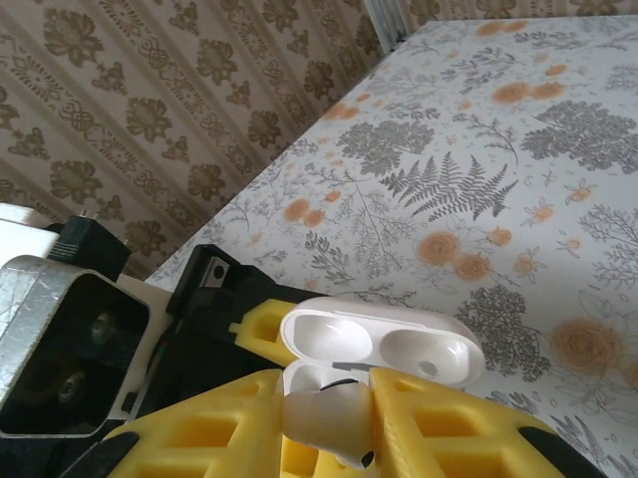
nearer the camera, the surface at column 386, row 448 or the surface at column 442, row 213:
surface at column 386, row 448
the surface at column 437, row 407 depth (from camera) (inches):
2.8
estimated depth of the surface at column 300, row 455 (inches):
4.8
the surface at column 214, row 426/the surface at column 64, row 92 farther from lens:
surface at column 64, row 92
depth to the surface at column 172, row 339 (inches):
5.9
